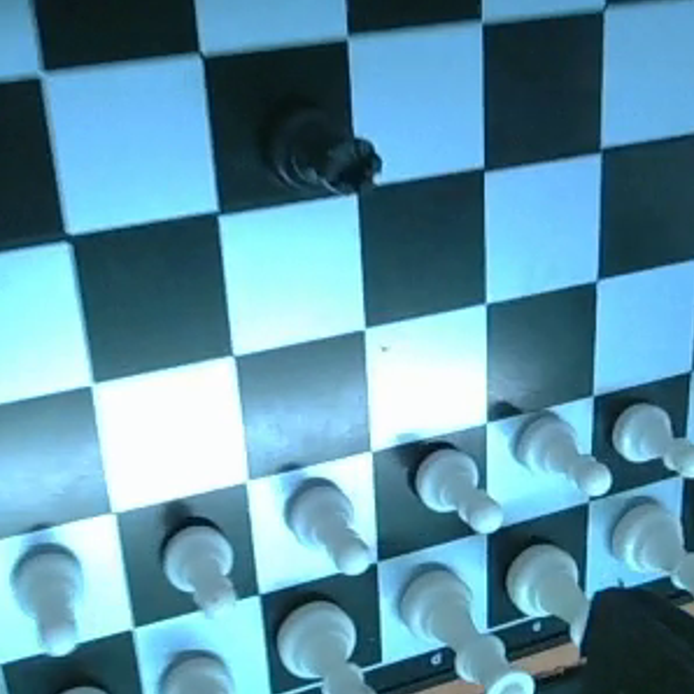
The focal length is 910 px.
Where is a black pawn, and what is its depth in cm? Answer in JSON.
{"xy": [317, 154], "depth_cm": 18.1}
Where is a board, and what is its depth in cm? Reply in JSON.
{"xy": [622, 38], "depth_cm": 20.8}
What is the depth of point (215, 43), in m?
0.181
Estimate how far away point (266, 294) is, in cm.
20.0
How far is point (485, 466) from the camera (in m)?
0.232
